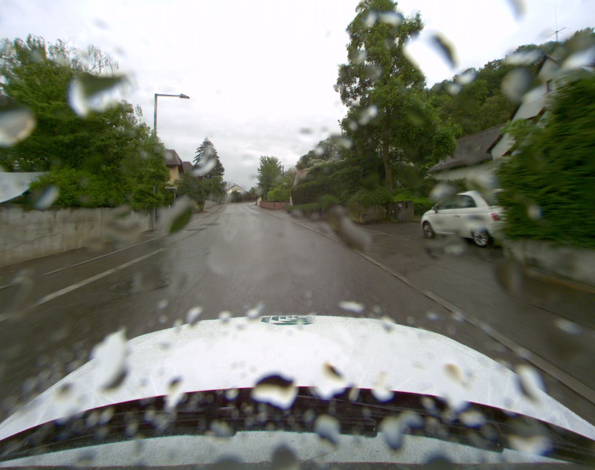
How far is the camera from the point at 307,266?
7.28 meters

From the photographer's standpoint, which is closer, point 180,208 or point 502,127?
point 502,127

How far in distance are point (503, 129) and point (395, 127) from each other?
10.8 metres

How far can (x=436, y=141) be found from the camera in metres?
19.2

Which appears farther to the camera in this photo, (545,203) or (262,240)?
(262,240)

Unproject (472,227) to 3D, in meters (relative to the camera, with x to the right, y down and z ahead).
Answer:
(4.78, -0.25, 8.83)

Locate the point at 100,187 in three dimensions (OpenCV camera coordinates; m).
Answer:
(-7.56, -1.79, 11.36)

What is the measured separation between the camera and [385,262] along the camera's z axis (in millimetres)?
7092

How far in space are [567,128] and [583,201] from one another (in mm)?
1151

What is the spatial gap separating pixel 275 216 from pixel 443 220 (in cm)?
2270

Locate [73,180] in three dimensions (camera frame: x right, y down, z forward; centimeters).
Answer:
(-758, -181, 993)

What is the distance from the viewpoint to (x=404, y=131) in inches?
709

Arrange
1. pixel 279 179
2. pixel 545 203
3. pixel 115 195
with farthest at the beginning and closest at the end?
pixel 279 179 > pixel 115 195 > pixel 545 203

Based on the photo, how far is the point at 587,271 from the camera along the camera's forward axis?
16.8ft

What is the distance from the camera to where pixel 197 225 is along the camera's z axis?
849 inches

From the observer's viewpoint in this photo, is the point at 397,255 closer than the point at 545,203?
No

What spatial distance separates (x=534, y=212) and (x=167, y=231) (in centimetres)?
1657

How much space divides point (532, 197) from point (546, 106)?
1614 millimetres

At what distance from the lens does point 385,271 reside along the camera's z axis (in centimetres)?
645

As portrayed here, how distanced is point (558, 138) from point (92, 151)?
42.1 ft

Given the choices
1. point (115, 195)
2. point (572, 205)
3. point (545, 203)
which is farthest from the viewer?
point (115, 195)

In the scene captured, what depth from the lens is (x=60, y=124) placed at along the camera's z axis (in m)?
10.1

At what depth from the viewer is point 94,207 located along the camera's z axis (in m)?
11.0
